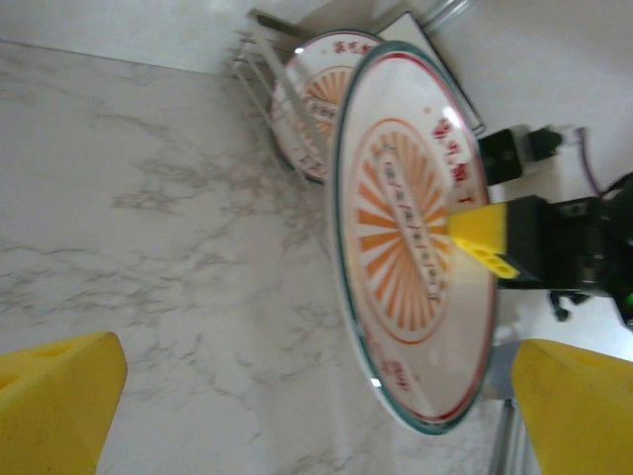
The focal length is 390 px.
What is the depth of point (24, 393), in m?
0.066
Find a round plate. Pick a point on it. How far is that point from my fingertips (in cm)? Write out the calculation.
Where the fingertips would meet: pixel (319, 356), depth ≈ 9.5 cm
Round plate: pixel (418, 299), depth ≈ 21.6 cm
Ahead = object depth - fingertip depth = 21.6 - 9.5 = 12.1 cm
Right of the fingertips ≈ 5.7 cm
Down from the fingertips ≈ 0.6 cm
Distance = sqrt(ahead^2 + right^2 + down^2) = sqrt(12.1^2 + 5.7^2 + 0.6^2) = 13.4 cm
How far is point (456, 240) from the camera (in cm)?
25.8
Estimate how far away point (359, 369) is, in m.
0.475
